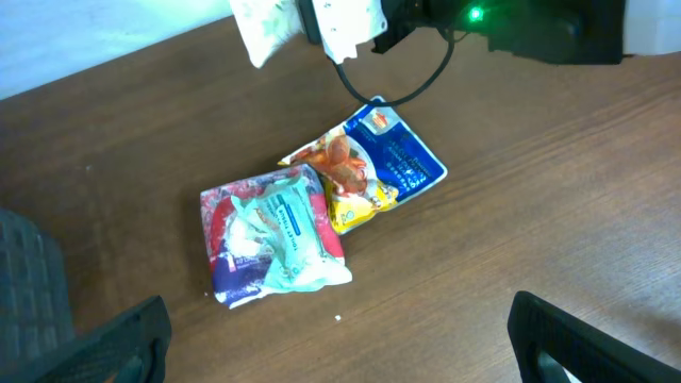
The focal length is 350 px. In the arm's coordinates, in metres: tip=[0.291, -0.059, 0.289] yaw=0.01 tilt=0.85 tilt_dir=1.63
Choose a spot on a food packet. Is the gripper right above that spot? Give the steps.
Food packet: pixel (379, 166)
Spot straight below the gripper: (352, 329)
Error right in the image ≈ 0.033 m
Error up in the image ≈ 0.184 m
Image right, in the arm's axes = (cos(yaw), sin(yaw)) = (cos(0.01), sin(0.01)) = (1.000, 0.010)
Image up, in the arm's axes = (-sin(yaw), cos(yaw)) = (-0.010, 1.000)
Move = error right × image right + error up × image up = 0.033 × (1.000, 0.010) + 0.184 × (-0.010, 1.000) = (0.031, 0.184) m
Goal = tip + move = (0.291, -0.059) + (0.031, 0.184) = (0.322, 0.125) m
Distance to move = √(0.031² + 0.184²) = 0.187 m
Lined up (within 0.02 m)? 0.187 ≥ 0.02, so no
